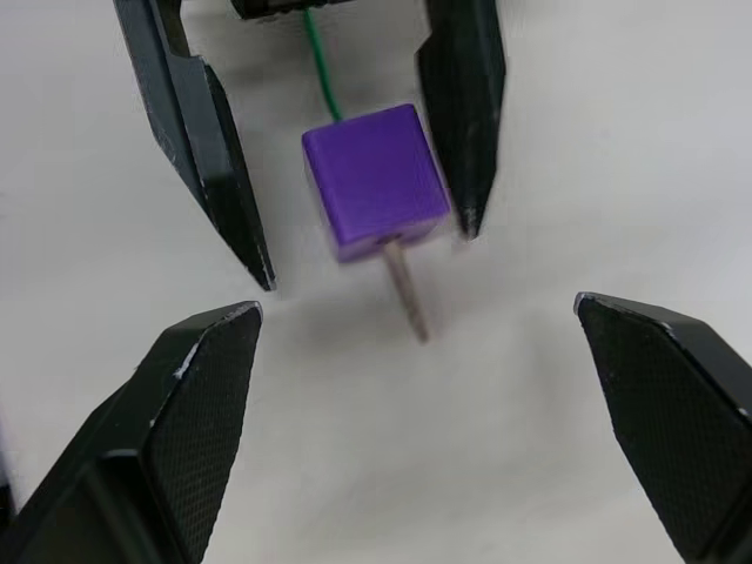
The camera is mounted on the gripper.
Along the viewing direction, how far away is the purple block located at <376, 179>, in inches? 4.5
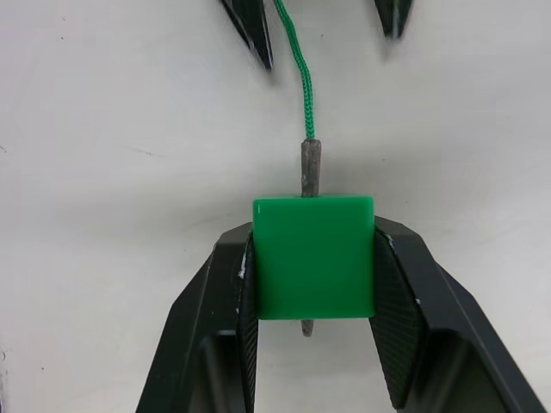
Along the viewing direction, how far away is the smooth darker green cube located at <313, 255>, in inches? 3.1
